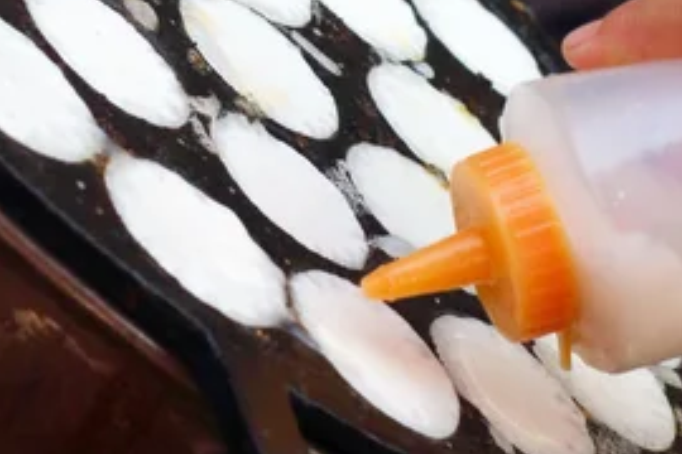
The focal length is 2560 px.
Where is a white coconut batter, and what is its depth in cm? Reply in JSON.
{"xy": [6, 76], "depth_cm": 56.6}
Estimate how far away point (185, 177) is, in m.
0.588
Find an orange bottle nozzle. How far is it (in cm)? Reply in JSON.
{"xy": [496, 250], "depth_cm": 57.8}
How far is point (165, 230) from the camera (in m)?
0.565
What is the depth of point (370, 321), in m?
0.599
